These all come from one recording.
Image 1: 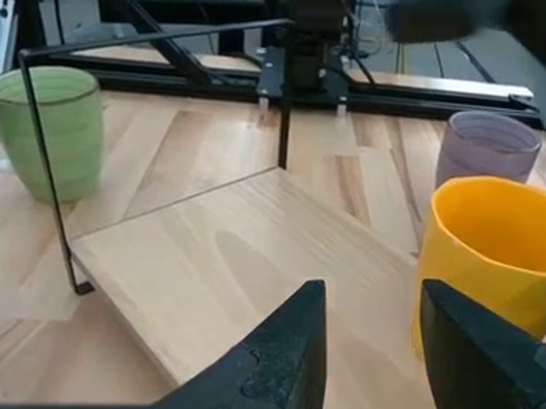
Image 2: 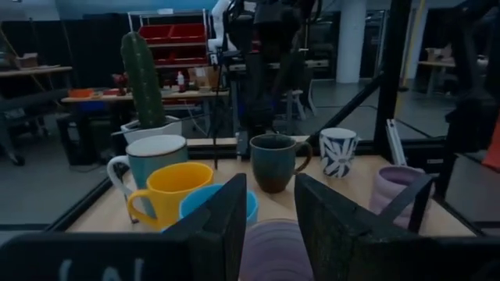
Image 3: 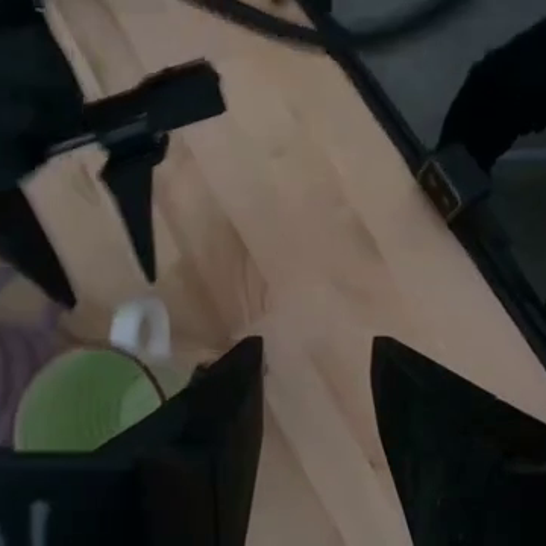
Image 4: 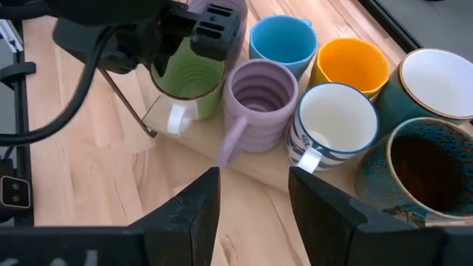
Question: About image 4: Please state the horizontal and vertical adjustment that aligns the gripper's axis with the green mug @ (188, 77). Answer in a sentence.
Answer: Adjust 7.3 cm to the left and 1.6 cm up.

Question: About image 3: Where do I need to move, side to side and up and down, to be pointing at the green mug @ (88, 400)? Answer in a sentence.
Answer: Jog 11.4 cm to the left and 9.7 cm down.

